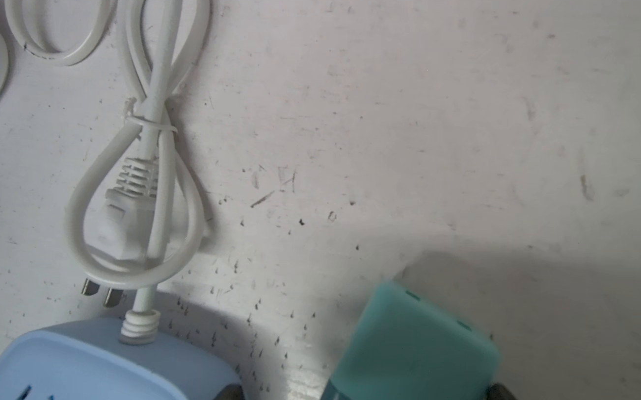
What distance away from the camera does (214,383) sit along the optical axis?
0.397 feet

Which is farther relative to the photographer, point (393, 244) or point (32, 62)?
point (32, 62)

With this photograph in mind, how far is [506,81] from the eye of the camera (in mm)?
115

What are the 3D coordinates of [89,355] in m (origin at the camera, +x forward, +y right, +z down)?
(0.124, -0.078, 0.051)

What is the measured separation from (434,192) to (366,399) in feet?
0.225

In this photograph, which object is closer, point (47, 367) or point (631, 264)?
point (631, 264)

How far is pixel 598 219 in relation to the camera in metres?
0.099

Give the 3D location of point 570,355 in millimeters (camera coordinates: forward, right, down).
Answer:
(97, 82, 48)

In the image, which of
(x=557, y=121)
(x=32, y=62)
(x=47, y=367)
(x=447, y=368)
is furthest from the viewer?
(x=32, y=62)

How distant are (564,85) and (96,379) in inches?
7.39

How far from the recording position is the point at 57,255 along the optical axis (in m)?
0.176

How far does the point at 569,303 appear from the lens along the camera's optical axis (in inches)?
3.89

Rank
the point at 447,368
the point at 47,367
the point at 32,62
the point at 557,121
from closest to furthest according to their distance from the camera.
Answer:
the point at 447,368 → the point at 557,121 → the point at 47,367 → the point at 32,62

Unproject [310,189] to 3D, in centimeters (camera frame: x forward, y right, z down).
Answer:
(13.5, -0.3, -0.4)

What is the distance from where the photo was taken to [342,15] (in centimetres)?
14.2

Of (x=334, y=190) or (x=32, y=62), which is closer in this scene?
(x=334, y=190)

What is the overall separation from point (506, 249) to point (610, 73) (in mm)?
68

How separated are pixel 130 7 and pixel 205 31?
4.5 centimetres

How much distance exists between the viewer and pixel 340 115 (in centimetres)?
13.5

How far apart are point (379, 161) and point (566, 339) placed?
8.6 cm

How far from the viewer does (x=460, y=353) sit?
0.284 feet

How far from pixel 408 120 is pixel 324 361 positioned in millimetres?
92

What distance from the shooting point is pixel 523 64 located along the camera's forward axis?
0.114 m
